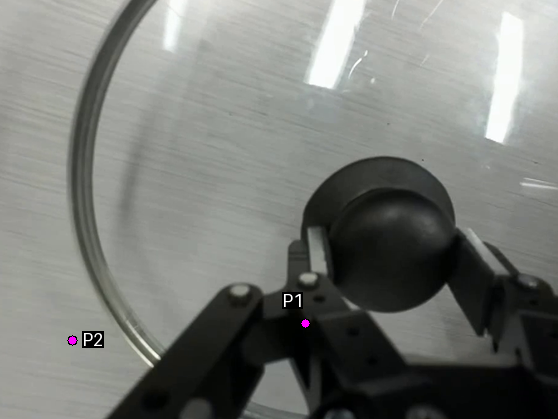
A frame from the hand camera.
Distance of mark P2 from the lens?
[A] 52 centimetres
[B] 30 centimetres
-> B
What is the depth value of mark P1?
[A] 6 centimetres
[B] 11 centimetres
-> B
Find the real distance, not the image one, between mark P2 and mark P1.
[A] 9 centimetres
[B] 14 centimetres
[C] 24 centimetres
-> C
